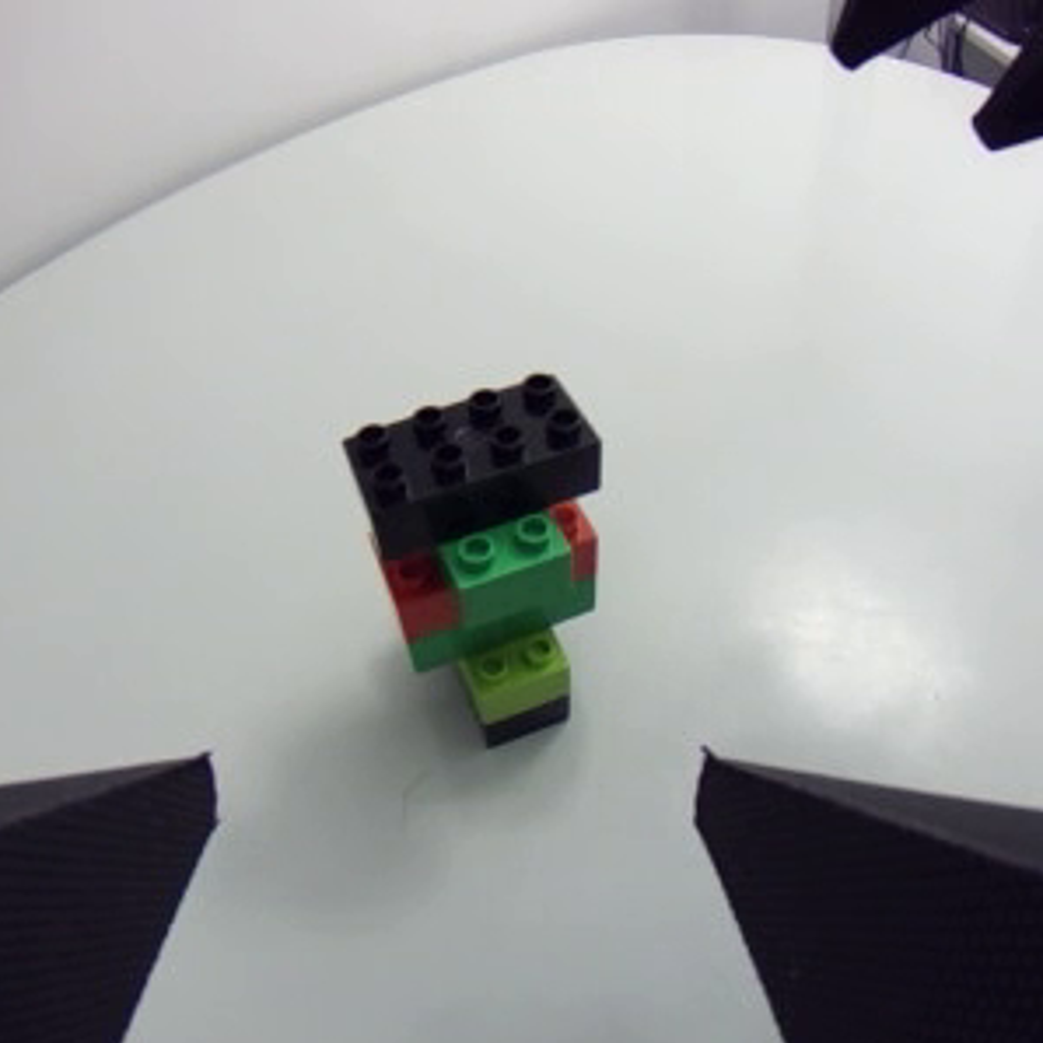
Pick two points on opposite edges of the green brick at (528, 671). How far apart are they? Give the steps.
Physical span: about 3.2 cm
Opposite edges: (470, 692), (566, 658)
Span in the image = sqrt((566 - 470)^2 + (692 - 658)^2) = 102 px
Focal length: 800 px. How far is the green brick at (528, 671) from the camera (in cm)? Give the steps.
Distance = focal length * physical span / span in the image = 800 * 3.2 / 102 = 25.1 cm
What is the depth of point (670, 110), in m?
0.611
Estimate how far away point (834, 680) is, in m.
0.275
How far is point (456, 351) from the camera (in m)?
0.416
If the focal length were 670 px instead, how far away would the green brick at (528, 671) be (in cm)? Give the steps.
Distance = focal length * physical span / span in the image = 670 * 3.2 / 102 = 21.0 cm
